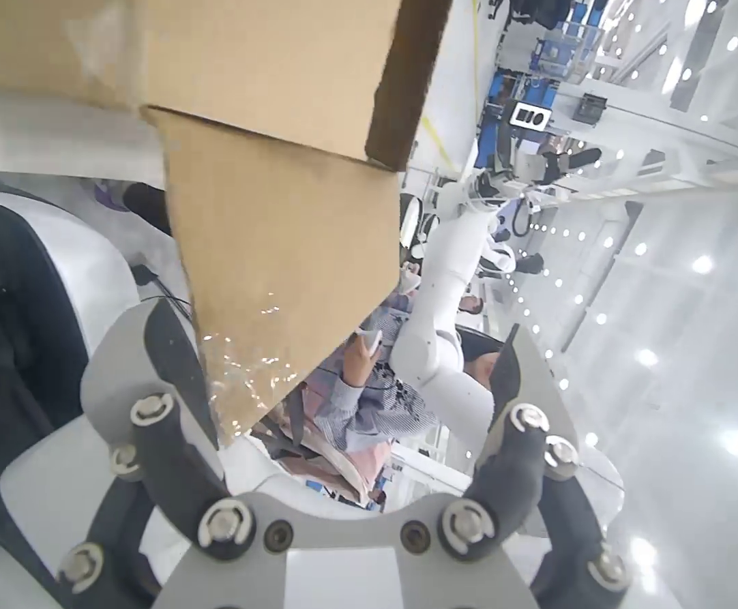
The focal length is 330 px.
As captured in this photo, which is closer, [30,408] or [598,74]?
[30,408]

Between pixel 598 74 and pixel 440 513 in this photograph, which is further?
pixel 598 74

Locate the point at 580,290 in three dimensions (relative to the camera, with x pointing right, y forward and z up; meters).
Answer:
(4.693, 7.283, 0.317)

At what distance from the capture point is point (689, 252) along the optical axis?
571.8 centimetres

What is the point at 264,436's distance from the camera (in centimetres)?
106.7

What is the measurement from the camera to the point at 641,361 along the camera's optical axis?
5.960m

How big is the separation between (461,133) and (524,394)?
6.446 m

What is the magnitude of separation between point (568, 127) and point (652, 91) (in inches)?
59.81

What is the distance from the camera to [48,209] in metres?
0.460

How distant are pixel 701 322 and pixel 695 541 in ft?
10.900

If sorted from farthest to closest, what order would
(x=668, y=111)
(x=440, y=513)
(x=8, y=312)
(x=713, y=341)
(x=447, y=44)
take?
(x=668, y=111) > (x=713, y=341) > (x=447, y=44) > (x=8, y=312) > (x=440, y=513)

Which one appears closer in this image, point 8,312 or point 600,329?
point 8,312

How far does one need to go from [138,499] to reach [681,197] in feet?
28.855

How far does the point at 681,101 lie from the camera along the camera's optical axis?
5693 millimetres

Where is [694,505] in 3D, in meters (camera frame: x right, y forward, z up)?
(4.834, 4.525, -2.972)

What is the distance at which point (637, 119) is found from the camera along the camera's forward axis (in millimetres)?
6288

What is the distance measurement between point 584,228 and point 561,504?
28.501 ft

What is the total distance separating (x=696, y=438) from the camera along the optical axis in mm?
4809

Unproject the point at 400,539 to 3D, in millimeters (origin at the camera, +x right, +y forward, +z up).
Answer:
(6, 58, -43)

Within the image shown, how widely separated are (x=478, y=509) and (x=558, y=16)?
266.54 inches

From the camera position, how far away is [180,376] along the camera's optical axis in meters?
0.089

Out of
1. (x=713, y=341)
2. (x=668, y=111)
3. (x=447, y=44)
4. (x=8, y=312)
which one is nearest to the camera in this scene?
(x=8, y=312)

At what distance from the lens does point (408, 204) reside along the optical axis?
324.0cm
